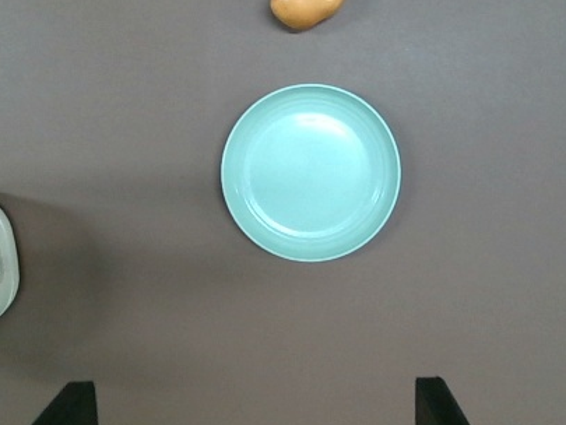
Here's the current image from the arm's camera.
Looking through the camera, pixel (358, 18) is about 58.4 centimetres away.
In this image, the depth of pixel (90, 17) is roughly 59.2 centimetres.
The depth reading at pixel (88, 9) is 59.0 centimetres.
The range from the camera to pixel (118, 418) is 67.8 centimetres.
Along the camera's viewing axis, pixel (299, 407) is 66.8 centimetres out.
